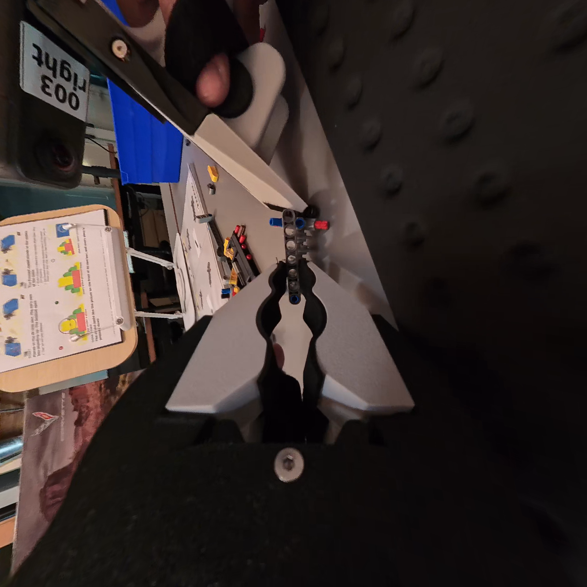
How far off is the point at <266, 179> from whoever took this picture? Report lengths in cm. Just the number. 12.9
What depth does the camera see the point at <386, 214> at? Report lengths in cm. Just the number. 9.4
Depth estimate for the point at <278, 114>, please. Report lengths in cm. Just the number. 15.9
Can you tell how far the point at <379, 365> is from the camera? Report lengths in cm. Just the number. 7.6
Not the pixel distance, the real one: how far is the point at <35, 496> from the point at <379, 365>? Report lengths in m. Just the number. 0.501
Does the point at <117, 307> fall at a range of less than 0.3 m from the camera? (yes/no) No.
